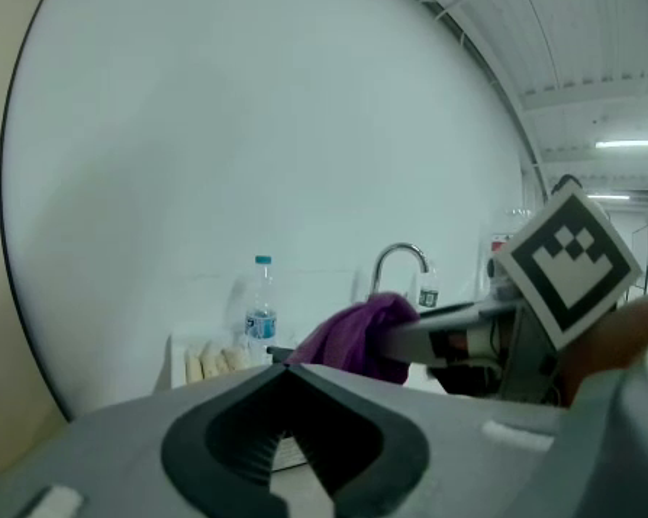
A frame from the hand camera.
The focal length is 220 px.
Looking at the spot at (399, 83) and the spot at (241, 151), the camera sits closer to the spot at (241, 151).
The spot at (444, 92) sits 38.0 inches from the camera.
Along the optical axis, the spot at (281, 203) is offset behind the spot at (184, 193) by 5.0 inches.
